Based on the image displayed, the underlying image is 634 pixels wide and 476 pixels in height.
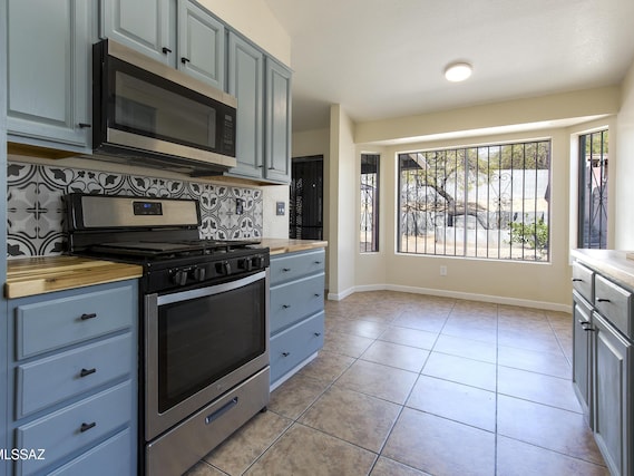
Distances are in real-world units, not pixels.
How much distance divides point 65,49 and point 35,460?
1412 millimetres

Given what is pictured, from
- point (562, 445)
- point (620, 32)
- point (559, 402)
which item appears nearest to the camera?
point (562, 445)

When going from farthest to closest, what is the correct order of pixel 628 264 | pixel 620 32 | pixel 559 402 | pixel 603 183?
pixel 603 183
pixel 620 32
pixel 559 402
pixel 628 264

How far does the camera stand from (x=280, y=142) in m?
2.54

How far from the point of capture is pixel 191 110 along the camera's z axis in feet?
5.67

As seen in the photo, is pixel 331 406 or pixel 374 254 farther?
pixel 374 254

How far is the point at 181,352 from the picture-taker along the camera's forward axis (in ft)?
4.39

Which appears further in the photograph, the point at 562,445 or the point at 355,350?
the point at 355,350

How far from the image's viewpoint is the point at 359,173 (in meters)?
4.96

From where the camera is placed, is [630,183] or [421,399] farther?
[630,183]

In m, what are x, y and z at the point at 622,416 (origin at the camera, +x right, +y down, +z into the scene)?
(1.07, 0.63, 1.21)

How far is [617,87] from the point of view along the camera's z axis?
11.4 ft

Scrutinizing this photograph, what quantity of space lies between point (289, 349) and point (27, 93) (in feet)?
5.94

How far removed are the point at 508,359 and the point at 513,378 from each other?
0.35 metres

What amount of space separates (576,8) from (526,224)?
257 cm

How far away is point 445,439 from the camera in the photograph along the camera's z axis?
1694 mm

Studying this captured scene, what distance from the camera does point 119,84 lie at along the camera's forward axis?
54.4 inches

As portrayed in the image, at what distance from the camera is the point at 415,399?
6.78 feet

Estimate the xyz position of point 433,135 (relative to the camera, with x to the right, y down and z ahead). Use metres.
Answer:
(1.52, -1.34, 4.41)

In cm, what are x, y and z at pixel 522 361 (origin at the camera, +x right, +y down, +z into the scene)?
(160, 97, 266)

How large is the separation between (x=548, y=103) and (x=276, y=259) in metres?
3.67

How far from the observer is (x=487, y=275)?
14.9 feet

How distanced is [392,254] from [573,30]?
3184mm
